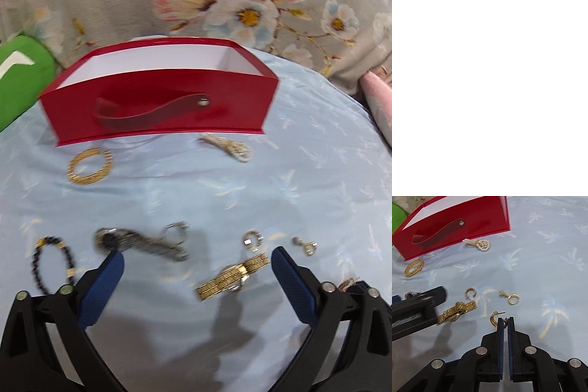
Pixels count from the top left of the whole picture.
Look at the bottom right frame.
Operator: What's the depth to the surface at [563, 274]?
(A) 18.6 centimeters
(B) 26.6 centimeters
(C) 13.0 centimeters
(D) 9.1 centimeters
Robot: A
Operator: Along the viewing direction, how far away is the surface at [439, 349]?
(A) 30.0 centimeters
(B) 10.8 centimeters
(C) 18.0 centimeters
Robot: C
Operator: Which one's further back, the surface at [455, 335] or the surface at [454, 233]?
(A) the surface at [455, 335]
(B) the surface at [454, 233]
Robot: B
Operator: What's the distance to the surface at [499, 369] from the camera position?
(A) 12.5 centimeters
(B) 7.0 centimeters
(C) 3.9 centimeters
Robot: B
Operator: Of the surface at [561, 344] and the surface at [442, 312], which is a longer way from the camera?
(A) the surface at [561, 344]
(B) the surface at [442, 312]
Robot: B
